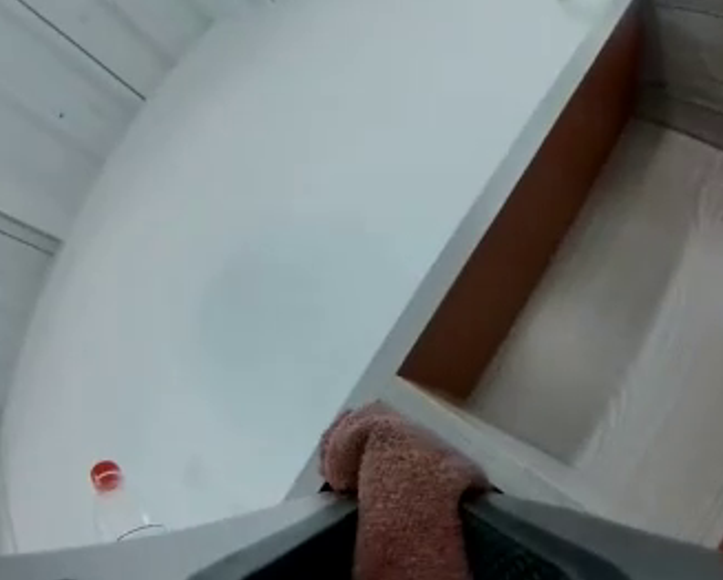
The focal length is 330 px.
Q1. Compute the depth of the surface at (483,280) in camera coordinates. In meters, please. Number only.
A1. 0.138

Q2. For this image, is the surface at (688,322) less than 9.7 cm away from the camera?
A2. No.

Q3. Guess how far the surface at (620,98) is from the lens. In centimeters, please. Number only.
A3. 18.7

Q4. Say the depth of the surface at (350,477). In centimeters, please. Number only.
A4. 9.2

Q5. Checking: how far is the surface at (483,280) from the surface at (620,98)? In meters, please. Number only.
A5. 0.198

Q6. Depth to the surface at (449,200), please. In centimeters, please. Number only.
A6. 29.1

